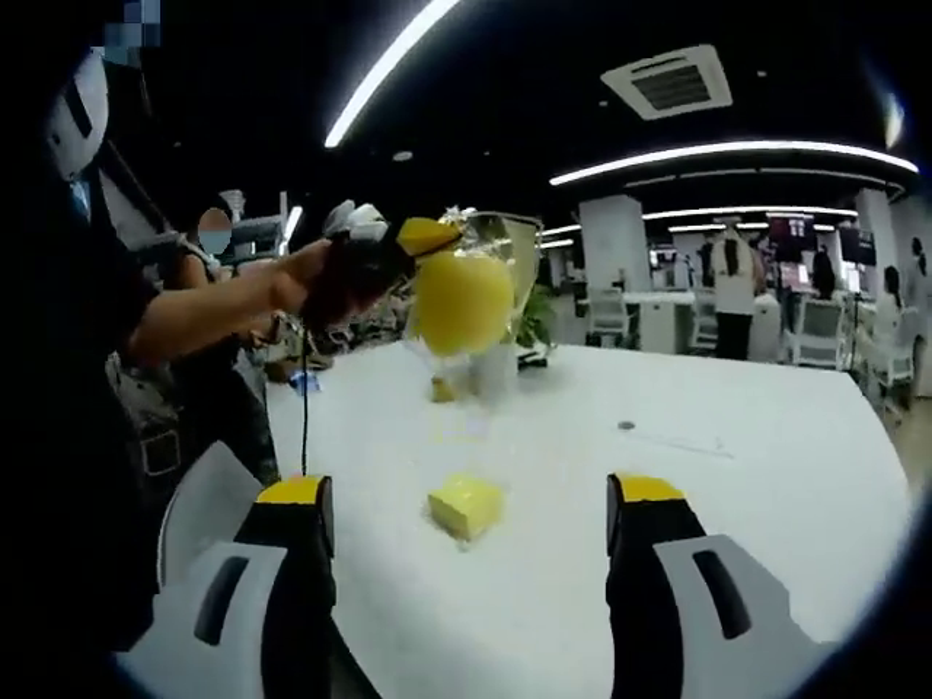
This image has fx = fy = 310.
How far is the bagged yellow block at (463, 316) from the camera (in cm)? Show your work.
Actual span ≈ 6.8 cm
Edge pixels: (463, 257), (463, 353)
Span in pixels = 353 − 257 = 96 px
Depth = focal length × actual span ÷ span in pixels = 310 × 6.8 ÷ 96 = 22.0 cm
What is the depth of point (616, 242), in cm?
475.9
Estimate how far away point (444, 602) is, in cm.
24.0
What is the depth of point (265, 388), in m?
1.218
